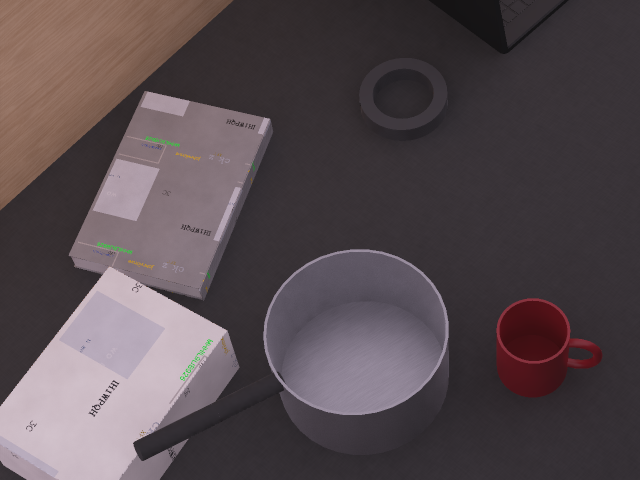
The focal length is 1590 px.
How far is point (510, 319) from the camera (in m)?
1.755
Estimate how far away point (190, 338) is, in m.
1.742
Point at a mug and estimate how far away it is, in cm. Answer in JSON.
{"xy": [537, 341], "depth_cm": 180.0}
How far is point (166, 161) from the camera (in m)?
1.945
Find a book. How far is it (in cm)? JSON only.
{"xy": [173, 194], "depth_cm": 192.0}
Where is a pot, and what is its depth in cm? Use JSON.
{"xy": [344, 357], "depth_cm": 181.4}
